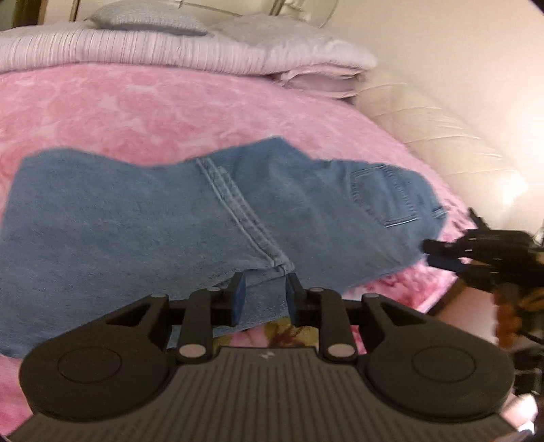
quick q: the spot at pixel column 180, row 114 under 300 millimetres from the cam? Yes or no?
No
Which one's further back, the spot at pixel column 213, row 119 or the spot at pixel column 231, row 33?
spot at pixel column 231, row 33
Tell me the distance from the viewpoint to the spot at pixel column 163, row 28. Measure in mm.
624
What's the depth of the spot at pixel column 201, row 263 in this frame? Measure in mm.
226
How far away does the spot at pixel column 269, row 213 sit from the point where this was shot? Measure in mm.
309
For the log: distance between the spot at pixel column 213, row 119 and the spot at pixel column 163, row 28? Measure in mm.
499
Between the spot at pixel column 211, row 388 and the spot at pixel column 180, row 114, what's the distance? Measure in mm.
517
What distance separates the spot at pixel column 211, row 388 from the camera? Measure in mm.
48
